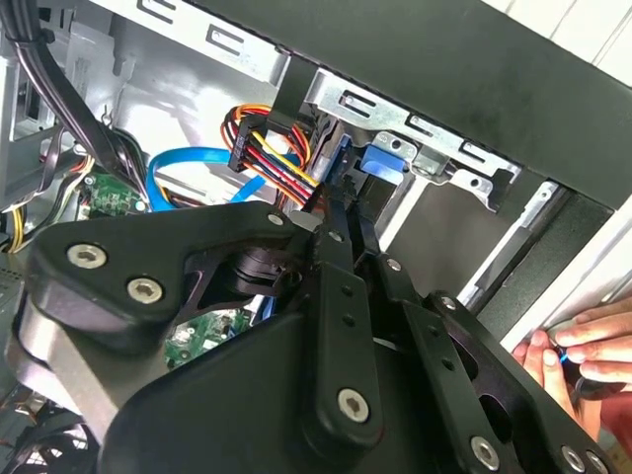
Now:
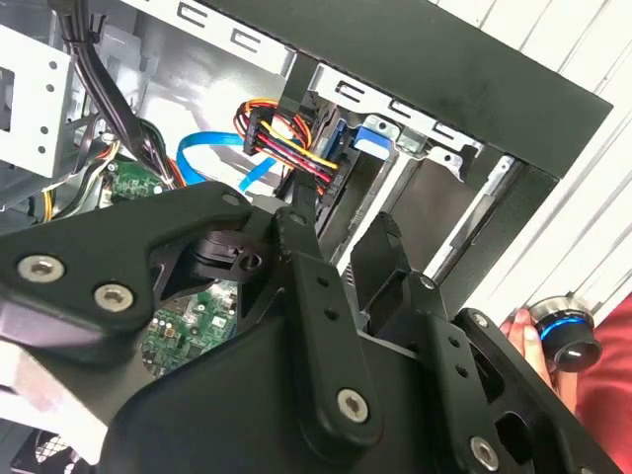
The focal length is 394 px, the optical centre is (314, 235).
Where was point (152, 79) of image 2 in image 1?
[130, 84]
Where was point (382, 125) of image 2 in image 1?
[396, 144]
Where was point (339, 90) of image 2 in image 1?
[343, 101]
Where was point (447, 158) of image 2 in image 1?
[474, 183]
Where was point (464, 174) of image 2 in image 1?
[495, 202]
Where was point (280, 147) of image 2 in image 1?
[272, 164]
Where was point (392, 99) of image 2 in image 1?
[410, 113]
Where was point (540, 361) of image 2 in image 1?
[561, 388]
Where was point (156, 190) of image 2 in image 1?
[138, 205]
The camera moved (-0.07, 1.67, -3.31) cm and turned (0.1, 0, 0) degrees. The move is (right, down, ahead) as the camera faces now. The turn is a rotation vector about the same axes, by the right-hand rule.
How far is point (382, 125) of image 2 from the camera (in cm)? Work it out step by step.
Same point in image 1: (396, 144)
Lens distortion: small
Corrected for the turn = (396, 144) rotated by (-0.1, 0, 0) degrees = (396, 145)
Parallax in y = 145 − 125 = 20 px
Pixels from centre = 145 − 235 = -90 px
Depth = (focal length × move down − pixels from centre × move ahead) ÷ parallax = (394 × 1.67 − (-90) × (-3.31)) ÷ 20 = (657.98 − 297.9) ÷ 20 = 360.08 ÷ 20 = 18.0 cm
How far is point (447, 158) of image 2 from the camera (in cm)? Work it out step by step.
Same point in image 1: (474, 183)
Lens distortion: small
Corrected for the turn = (474, 183) rotated by (-0.1, 0, 0) degrees = (474, 184)
Parallax in x = 474 − 447 = 27 px
Pixels from centre = 474 − 314 = 160 px
Depth = (focal length × move right − pixels from centre × move ahead) ÷ parallax = (394 × (-0.07) − 160 × (-3.31)) ÷ 27 = (-27.58 − (-529.6)) ÷ 27 = 502.02 ÷ 27 = 18.6 cm
